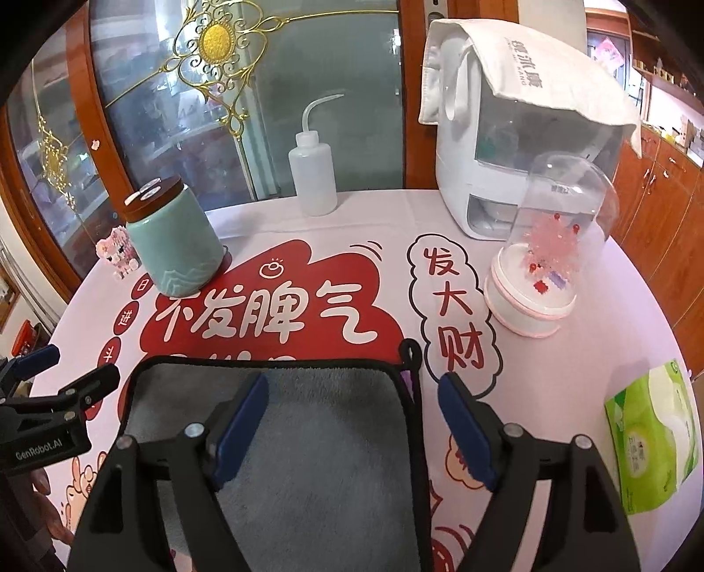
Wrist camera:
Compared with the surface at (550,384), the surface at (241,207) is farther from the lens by 256 millimetres.
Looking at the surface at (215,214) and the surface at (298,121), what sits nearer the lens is the surface at (298,121).
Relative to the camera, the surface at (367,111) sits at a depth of 372 millimetres.
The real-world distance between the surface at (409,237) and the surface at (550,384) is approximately 248 millimetres.
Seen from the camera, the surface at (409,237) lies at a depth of 345 millimetres.
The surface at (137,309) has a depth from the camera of 307 millimetres.
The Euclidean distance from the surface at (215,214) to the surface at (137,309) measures 234 millimetres.
